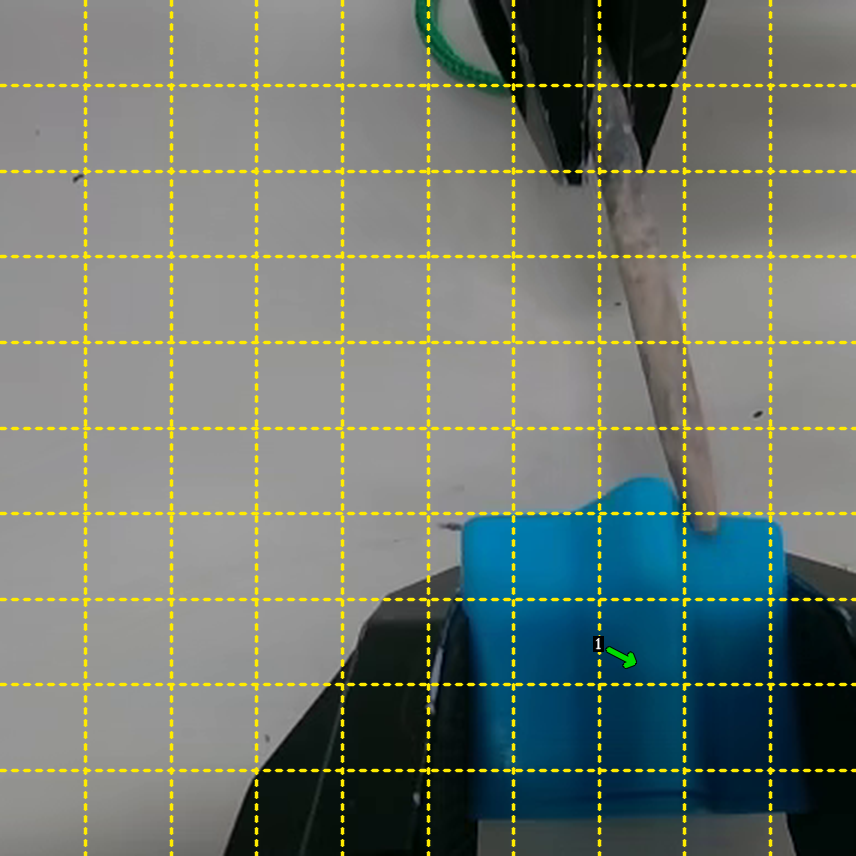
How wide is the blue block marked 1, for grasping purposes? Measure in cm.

2.9 centimeters

